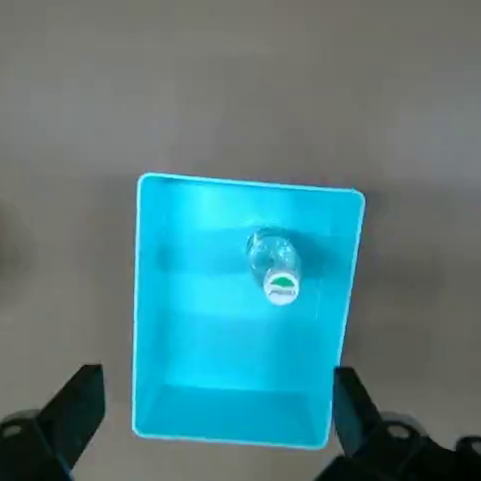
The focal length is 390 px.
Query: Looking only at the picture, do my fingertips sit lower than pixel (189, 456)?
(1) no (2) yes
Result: 1
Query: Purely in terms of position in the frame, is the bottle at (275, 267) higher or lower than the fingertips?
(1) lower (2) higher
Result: 2
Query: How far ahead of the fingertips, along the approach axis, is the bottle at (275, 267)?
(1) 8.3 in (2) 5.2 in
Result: 1
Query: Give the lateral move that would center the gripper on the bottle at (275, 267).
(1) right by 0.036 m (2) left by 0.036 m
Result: 1
